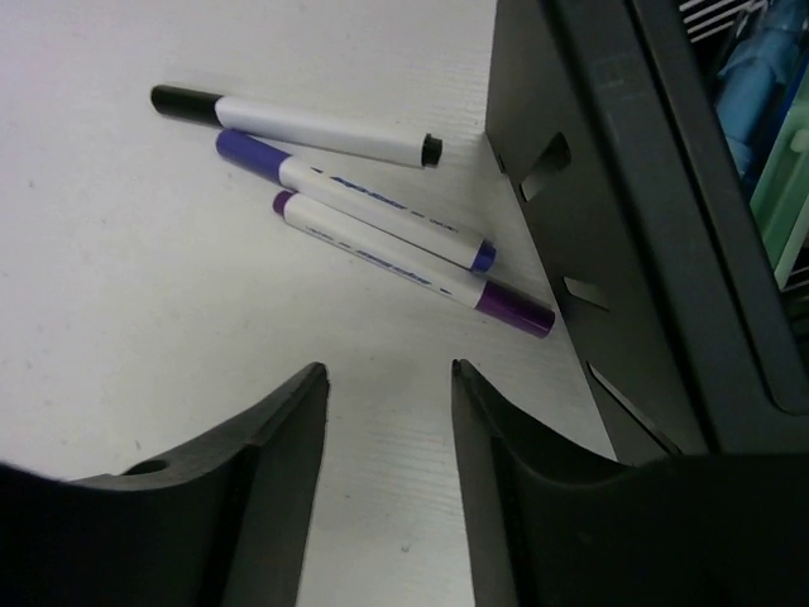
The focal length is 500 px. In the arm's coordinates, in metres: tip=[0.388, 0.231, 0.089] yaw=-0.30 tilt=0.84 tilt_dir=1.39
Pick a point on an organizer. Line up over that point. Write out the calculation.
Organizer: at (632, 215)
Where the gripper would land: (414, 346)
Gap right in the picture: about 0.049 m
Gap up in the picture: about 0.035 m
Picture right, in the arm's axes = (cos(yaw), sin(yaw)) = (cos(-0.30), sin(-0.30)) = (0.955, -0.296)
Picture up, in the arm's axes = (-sin(yaw), cos(yaw)) = (0.296, 0.955)
Move = gap right * picture right + gap up * picture up = 0.049 * (0.955, -0.296) + 0.035 * (0.296, 0.955) = (0.057, 0.019) m
Target = tip + move = (0.388, 0.231) + (0.057, 0.019) = (0.445, 0.250) m
Length of the move = sqrt(0.057^2 + 0.019^2) = 0.060 m
Lined up before moving (within 0.02 m)? 0.060 >= 0.02, so no
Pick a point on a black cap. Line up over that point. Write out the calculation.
Black cap: at (186, 105)
Where the gripper would land: (414, 346)
Gap right in the picture: about -0.090 m
Gap up in the picture: about 0.101 m
Picture right, in the arm's axes = (cos(yaw), sin(yaw)) = (cos(-0.30), sin(-0.30)) = (0.955, -0.296)
Picture up, in the arm's axes = (-sin(yaw), cos(yaw)) = (0.296, 0.955)
Move = gap right * picture right + gap up * picture up = -0.090 * (0.955, -0.296) + 0.101 * (0.296, 0.955) = (-0.056, 0.123) m
Target = tip + move = (0.388, 0.231) + (-0.056, 0.123) = (0.332, 0.354) m
Length of the move = sqrt((-0.056)^2 + 0.123^2) = 0.135 m
Lined up before moving (within 0.02 m)? 0.135 >= 0.02, so no
